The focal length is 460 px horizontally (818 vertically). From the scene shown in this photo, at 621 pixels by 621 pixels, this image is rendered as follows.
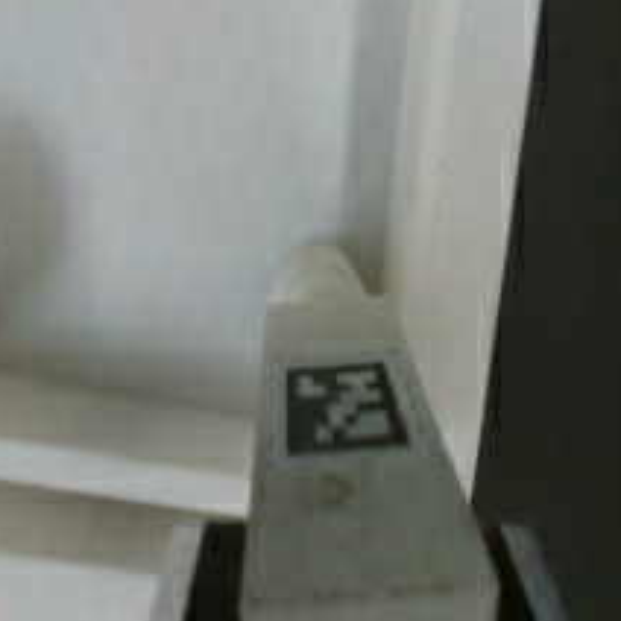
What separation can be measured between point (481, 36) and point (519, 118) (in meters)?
0.016

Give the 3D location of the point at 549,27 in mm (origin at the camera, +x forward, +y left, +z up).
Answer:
(142, -74, 49)

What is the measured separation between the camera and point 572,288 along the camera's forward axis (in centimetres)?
15.6

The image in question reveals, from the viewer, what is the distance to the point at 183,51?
0.133m

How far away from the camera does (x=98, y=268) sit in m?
0.139

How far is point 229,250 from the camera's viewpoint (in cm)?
14.2

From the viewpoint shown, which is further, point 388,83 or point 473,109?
point 388,83

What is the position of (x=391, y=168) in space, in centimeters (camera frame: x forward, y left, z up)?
(14.2, -2.5, 2.5)

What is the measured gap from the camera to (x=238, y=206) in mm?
140

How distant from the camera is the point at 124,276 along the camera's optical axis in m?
0.140

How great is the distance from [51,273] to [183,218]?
0.129ft

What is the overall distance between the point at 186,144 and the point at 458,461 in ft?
0.308

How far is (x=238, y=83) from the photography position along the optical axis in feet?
0.444

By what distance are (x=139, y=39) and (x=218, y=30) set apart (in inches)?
0.86

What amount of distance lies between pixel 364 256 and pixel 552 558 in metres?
0.098

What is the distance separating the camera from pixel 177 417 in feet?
0.466

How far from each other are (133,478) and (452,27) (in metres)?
0.104

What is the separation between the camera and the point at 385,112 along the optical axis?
140 mm

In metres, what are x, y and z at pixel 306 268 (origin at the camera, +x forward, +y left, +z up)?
(0.131, 0.001, 0.007)

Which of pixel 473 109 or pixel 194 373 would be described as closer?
pixel 473 109
